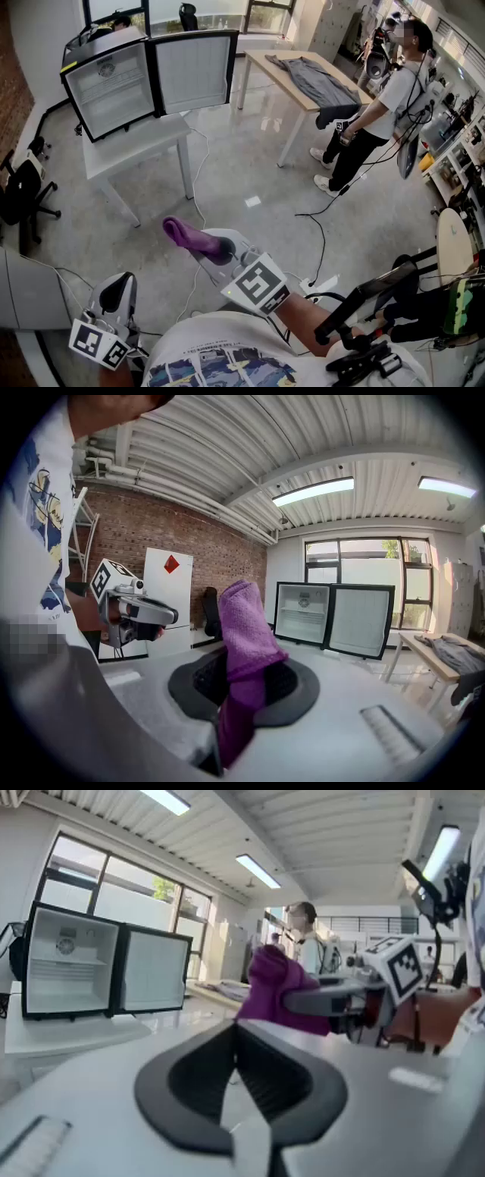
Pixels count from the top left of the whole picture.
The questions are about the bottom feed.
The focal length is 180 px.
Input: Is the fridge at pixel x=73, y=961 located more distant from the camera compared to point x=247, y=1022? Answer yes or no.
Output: Yes.
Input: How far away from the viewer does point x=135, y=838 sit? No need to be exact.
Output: 1.8m.
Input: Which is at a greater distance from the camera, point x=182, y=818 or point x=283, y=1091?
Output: Point x=182, y=818.
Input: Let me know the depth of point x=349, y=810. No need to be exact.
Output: 1.1m.
